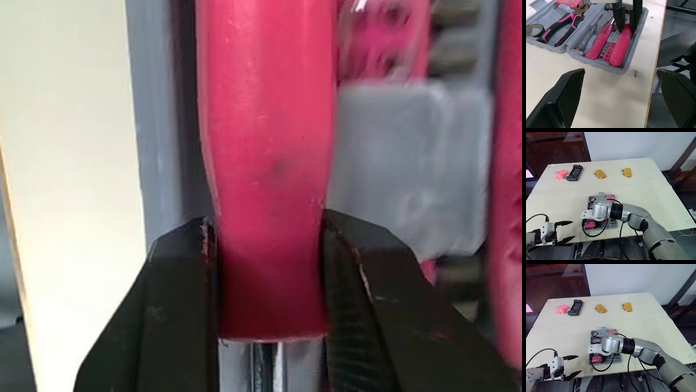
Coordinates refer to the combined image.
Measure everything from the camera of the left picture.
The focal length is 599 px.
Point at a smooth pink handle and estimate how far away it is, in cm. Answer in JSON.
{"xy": [263, 49], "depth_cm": 8.1}
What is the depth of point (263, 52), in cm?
8.1
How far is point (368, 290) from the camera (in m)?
0.07
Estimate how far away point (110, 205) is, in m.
0.14
